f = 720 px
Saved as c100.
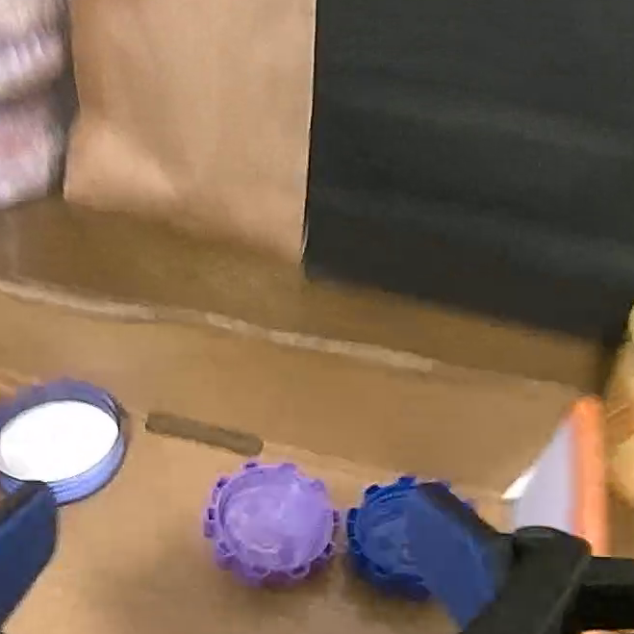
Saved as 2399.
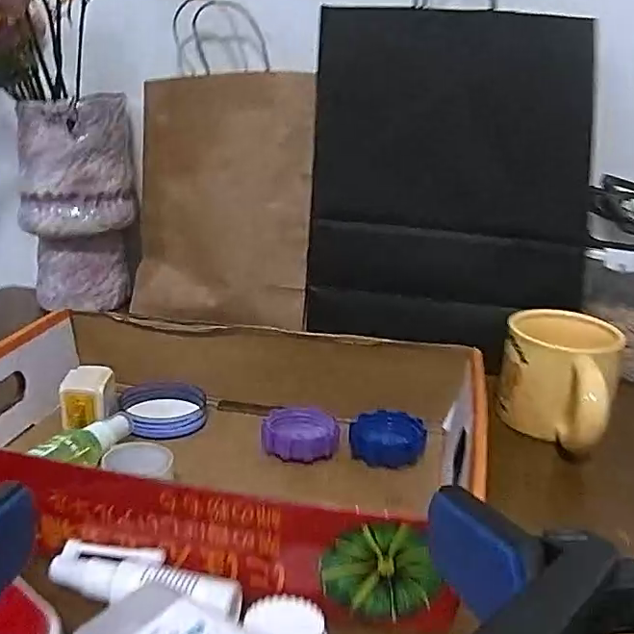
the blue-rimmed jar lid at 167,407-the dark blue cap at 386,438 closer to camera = dark blue cap
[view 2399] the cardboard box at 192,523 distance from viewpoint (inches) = 13.2
